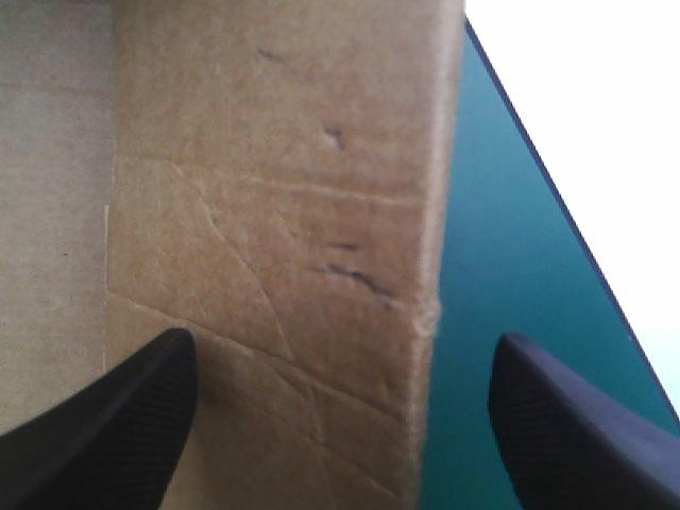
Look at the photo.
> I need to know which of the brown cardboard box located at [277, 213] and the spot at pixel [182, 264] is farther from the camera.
The spot at pixel [182, 264] sits farther back.
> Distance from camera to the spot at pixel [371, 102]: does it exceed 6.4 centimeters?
yes
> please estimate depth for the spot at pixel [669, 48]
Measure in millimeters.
It's 178 millimeters away.
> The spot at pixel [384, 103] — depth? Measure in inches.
3.6 inches.
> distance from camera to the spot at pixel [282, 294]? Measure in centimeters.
It's about 11.0 centimeters away.
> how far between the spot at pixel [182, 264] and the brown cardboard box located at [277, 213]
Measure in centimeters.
Approximately 3.7 centimeters.
